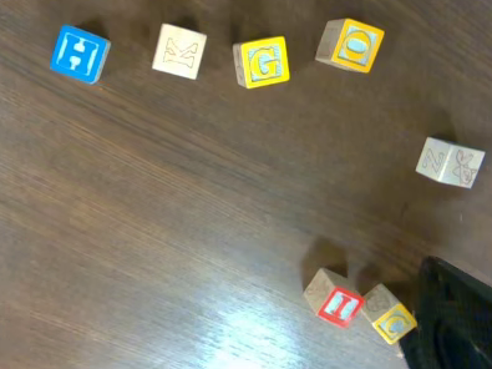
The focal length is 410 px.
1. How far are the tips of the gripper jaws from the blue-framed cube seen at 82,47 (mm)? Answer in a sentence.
Measured at the fingertips, my distance to the blue-framed cube seen at 82,47 is 205 mm.
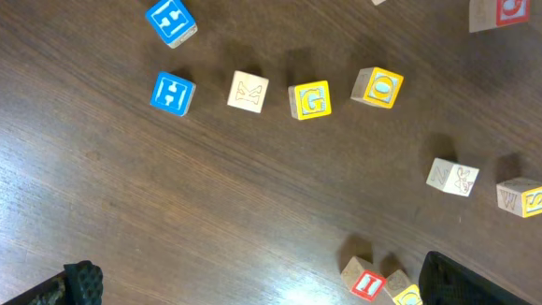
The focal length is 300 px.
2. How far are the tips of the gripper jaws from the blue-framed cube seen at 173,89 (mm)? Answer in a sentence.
Measured at the fingertips, my distance to the blue-framed cube seen at 173,89 is 205 mm.
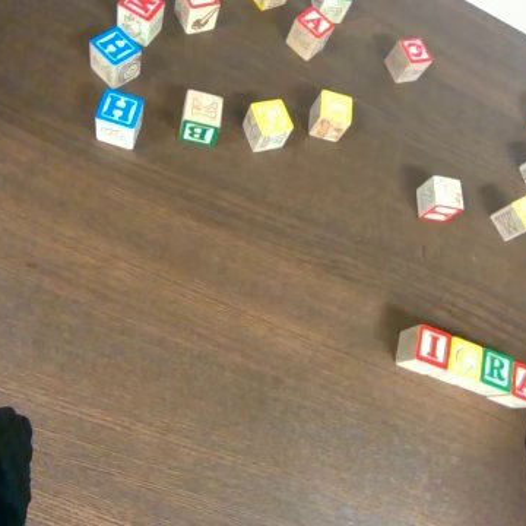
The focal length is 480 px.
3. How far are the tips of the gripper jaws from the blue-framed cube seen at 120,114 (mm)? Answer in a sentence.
Measured at the fingertips, my distance to the blue-framed cube seen at 120,114 is 324 mm.
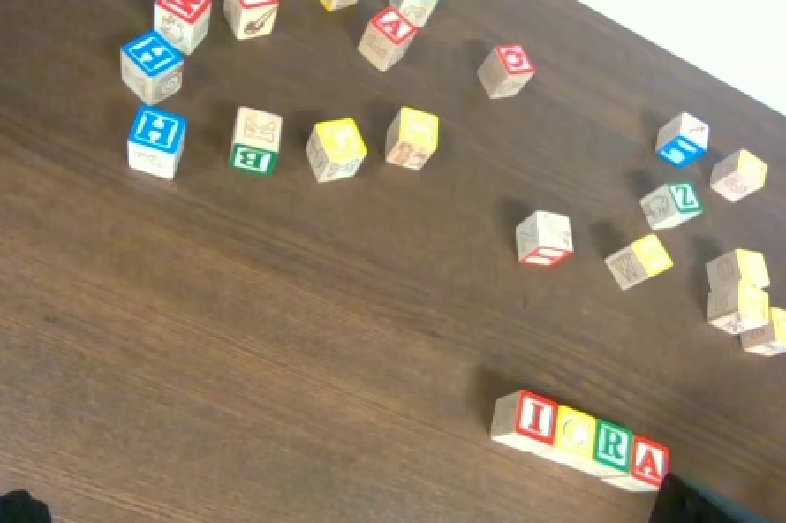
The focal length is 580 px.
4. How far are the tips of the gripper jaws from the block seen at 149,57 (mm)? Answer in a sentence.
Measured at the fingertips, my distance to the block seen at 149,57 is 371 mm.
